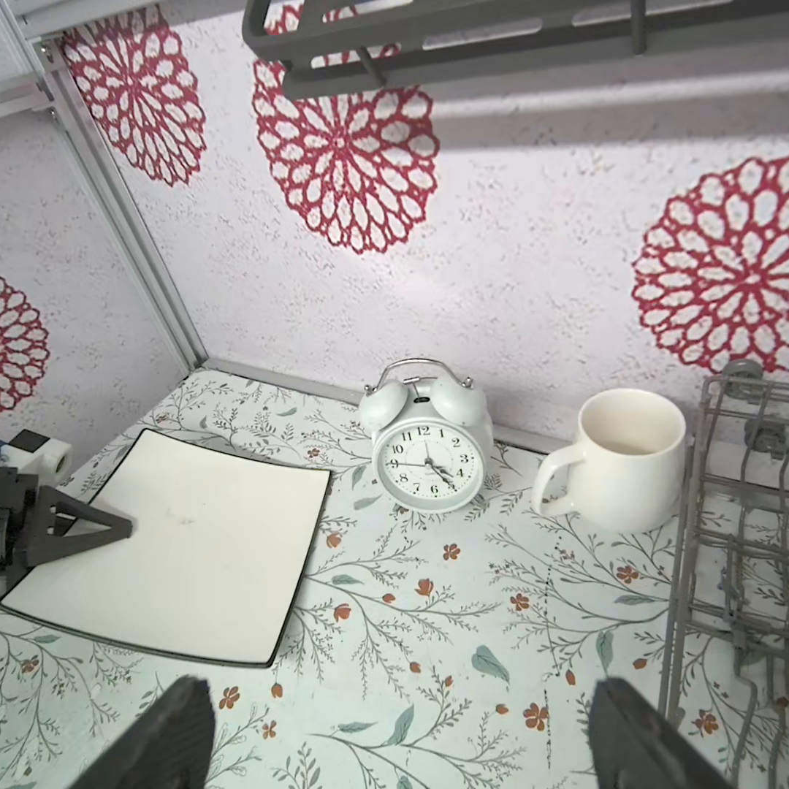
Operator: If this photo were rotated a quarter turn anticlockwise, which part would the white mug end up in, top or bottom? Format: JSON
Robot: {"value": "top"}
Operator: From the viewpoint of someone facing the lens, which side is the white mug on when compared to the white alarm clock, right or left? Format: JSON
Robot: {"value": "left"}
